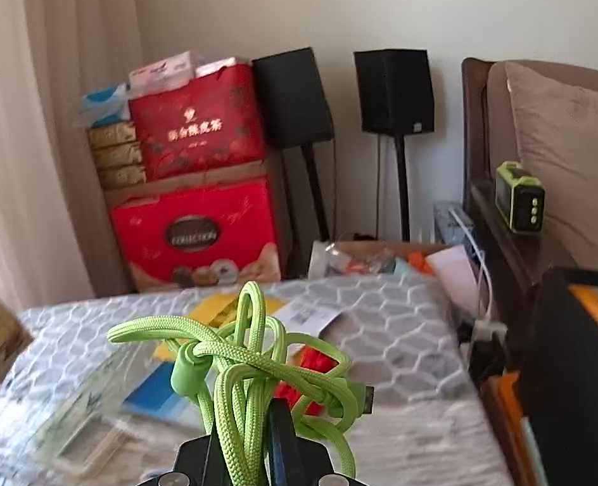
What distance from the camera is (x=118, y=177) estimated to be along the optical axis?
2.715 ft

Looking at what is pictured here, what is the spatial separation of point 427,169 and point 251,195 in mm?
622

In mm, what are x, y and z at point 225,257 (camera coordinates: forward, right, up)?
(764, -144, -28)

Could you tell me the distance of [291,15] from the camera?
1000 millimetres

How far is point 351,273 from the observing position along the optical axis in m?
0.766

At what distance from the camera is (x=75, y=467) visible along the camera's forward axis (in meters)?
0.199

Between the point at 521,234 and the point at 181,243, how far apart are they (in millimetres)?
619

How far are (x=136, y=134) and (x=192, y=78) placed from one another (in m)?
0.180

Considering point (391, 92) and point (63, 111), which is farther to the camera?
point (391, 92)

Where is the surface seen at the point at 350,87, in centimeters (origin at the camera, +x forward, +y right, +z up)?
(105.1, 15.4, 44.5)

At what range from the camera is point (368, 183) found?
3.644 feet

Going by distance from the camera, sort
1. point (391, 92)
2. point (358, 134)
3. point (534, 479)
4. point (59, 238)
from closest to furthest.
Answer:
1. point (534, 479)
2. point (59, 238)
3. point (391, 92)
4. point (358, 134)

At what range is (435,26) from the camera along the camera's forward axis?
95.5 centimetres

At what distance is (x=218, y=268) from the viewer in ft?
2.536

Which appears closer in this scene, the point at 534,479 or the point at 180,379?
the point at 180,379

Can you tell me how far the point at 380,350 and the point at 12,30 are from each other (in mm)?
781

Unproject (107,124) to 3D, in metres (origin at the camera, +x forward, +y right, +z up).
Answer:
(0.788, -0.422, 0.286)

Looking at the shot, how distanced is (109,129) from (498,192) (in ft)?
2.676

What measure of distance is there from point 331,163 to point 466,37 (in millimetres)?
580

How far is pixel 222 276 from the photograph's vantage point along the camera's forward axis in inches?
30.68

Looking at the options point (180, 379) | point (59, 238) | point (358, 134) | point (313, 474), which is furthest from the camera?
point (358, 134)

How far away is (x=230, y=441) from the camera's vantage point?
0.283ft
